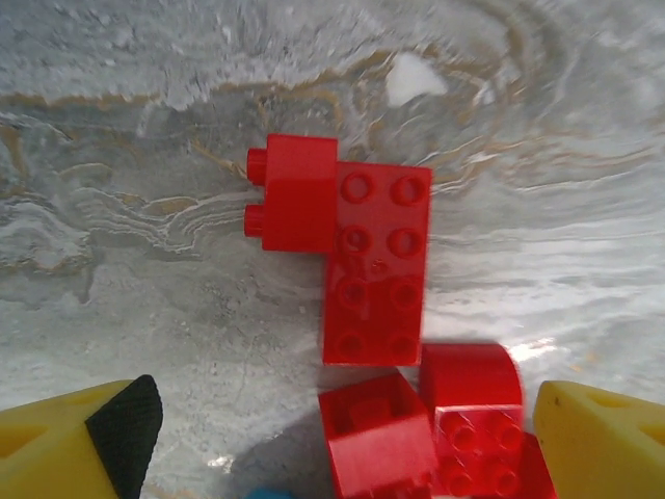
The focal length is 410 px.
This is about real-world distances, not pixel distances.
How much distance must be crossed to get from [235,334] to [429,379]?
0.229ft

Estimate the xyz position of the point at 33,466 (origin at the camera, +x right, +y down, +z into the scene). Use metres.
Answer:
(-0.044, 0.031, 0.058)

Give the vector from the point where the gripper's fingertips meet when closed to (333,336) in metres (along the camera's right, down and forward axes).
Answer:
(-0.003, -0.008, 0.034)

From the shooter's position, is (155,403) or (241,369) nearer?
(155,403)

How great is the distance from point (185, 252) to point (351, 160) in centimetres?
6.5

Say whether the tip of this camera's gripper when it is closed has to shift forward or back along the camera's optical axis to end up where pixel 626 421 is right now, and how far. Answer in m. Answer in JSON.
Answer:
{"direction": "back", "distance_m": 0.025}

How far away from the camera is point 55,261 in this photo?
133mm

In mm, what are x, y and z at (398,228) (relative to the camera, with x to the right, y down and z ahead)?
(19, -7, 127)

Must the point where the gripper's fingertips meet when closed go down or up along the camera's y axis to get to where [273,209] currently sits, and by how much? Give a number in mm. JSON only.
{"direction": "up", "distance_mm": 46}

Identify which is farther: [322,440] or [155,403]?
[322,440]

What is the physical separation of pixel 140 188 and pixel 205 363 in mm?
63

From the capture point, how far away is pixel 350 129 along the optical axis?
14.2cm

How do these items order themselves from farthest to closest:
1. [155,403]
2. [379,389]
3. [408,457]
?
[379,389] > [408,457] > [155,403]

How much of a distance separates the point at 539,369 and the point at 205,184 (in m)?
0.143

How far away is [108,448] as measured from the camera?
75 mm

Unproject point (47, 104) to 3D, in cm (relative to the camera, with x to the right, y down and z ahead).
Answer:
(-9.3, -4.7, 12.9)

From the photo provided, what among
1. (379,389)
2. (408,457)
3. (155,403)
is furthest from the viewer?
(379,389)

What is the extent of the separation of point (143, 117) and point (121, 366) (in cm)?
8.4

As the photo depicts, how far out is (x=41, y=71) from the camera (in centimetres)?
12.8

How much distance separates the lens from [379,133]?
143 millimetres

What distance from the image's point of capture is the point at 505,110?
14.8cm

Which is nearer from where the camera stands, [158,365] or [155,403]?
[155,403]

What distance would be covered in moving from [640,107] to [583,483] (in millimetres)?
145

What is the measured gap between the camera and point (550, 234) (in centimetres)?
15.4

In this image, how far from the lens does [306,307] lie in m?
0.145

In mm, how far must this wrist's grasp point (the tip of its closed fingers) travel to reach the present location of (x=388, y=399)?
45

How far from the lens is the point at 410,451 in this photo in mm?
120
